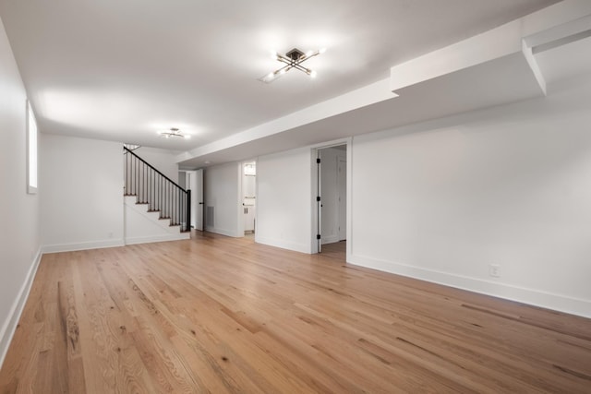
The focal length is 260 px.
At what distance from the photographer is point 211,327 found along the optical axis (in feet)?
7.80

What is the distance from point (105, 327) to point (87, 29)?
258 cm

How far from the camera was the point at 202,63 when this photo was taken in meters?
2.71

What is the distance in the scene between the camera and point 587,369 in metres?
1.84

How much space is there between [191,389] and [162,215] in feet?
23.9

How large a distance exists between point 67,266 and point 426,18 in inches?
241

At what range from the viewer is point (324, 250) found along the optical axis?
586 cm

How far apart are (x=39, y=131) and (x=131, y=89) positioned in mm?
3781

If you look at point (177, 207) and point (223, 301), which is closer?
point (223, 301)

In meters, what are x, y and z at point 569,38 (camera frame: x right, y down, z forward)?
(2.16, -1.25, 2.06)

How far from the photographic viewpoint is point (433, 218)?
12.2 ft

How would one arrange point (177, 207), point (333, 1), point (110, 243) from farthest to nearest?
point (177, 207)
point (110, 243)
point (333, 1)

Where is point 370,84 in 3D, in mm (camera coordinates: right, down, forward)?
(907, -1358, 3139)

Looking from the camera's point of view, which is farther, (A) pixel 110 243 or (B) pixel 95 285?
(A) pixel 110 243

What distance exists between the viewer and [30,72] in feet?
9.48

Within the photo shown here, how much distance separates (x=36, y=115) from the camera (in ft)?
14.4

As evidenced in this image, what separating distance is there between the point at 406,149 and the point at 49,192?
7.23 m

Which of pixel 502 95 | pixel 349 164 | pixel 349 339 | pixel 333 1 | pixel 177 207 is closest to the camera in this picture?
pixel 333 1

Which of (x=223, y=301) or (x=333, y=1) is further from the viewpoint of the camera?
(x=223, y=301)

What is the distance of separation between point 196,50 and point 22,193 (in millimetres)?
2612

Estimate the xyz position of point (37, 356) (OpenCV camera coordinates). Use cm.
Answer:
(-190, 118, 192)

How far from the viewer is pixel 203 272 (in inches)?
162

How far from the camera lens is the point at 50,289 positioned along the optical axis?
132 inches
